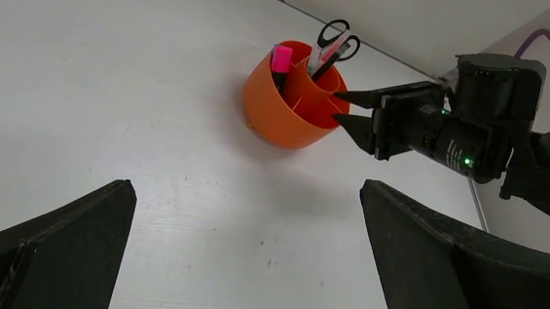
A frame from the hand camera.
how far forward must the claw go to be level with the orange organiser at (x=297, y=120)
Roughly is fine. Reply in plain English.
The orange organiser at (x=297, y=120) lies ahead of the gripper tips, along the gripper axis, by 26 cm.

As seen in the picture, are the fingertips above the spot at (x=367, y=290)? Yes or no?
Yes.

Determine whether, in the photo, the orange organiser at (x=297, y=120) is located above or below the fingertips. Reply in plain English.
The orange organiser at (x=297, y=120) appears above the fingertips in the photo.

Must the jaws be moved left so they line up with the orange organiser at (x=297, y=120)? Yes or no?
No.

